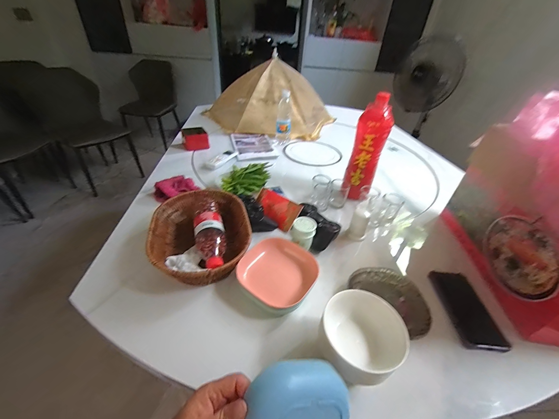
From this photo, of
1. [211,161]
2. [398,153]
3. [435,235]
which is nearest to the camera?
[435,235]

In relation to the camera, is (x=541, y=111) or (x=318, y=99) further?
(x=318, y=99)

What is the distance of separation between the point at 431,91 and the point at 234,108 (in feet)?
5.27

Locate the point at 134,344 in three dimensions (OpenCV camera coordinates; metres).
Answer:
(-0.247, 0.230, 0.406)

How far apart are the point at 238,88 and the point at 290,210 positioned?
3.697 ft

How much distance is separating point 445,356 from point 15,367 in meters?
1.93

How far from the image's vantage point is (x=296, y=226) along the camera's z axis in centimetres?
52.5

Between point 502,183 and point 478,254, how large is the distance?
17.0 centimetres

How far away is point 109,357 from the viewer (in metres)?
1.19

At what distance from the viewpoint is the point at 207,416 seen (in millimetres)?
241

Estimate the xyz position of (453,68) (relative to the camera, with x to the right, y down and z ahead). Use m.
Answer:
(1.262, -1.028, 1.731)

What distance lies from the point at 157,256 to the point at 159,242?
4.3 centimetres

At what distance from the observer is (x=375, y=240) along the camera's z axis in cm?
71.9

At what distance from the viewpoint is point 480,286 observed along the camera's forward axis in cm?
51.8

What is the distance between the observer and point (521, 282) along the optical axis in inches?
17.38

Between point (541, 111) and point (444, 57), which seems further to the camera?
point (444, 57)

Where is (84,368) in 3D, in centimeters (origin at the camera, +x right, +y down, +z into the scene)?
(-96.6, 79.1, 118.3)

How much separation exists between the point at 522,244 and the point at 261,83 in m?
1.17

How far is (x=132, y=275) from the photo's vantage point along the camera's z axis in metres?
0.48

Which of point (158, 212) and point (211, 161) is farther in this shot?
point (211, 161)

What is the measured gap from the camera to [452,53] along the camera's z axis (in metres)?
1.70

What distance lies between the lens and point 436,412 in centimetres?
33.0

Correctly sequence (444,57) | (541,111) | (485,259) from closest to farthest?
(541,111) → (485,259) → (444,57)
